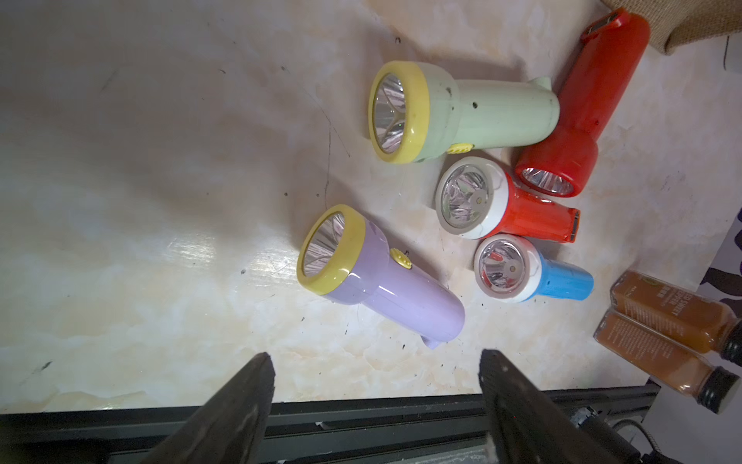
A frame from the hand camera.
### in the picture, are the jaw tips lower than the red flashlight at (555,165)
yes

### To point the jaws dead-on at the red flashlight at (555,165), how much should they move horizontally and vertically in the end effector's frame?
12 centimeters to the right, then 4 centimeters up

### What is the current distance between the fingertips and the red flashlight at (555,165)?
17 centimeters

